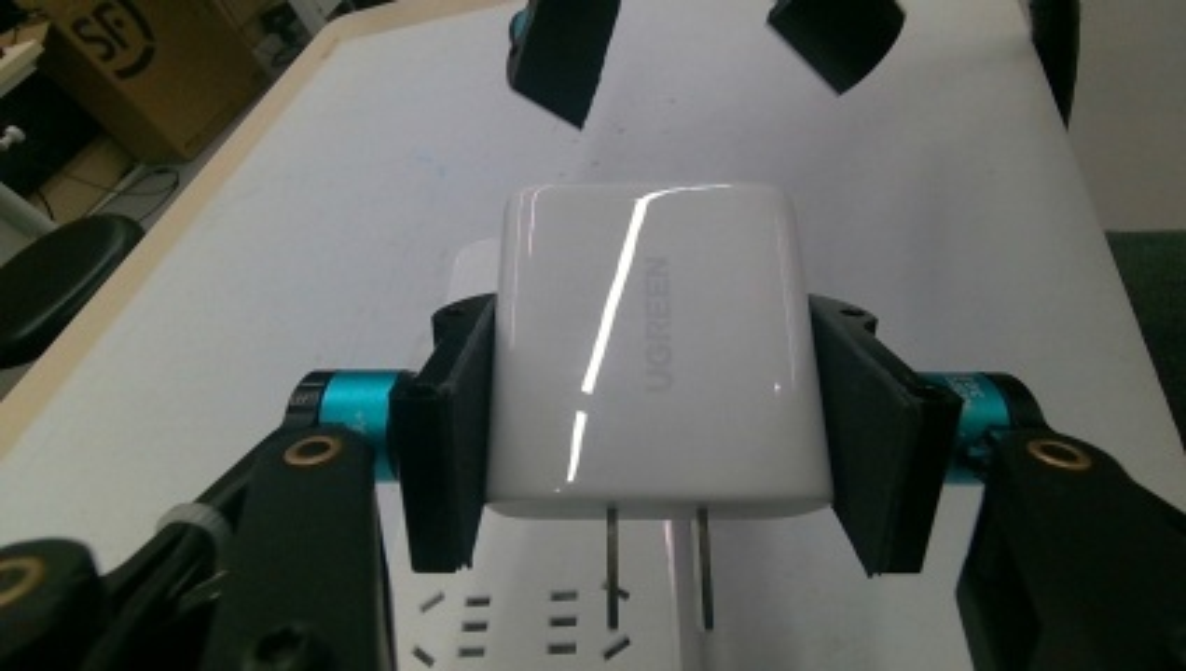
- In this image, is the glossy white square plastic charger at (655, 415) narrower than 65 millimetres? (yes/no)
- yes
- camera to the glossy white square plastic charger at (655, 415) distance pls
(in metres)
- 0.089 metres
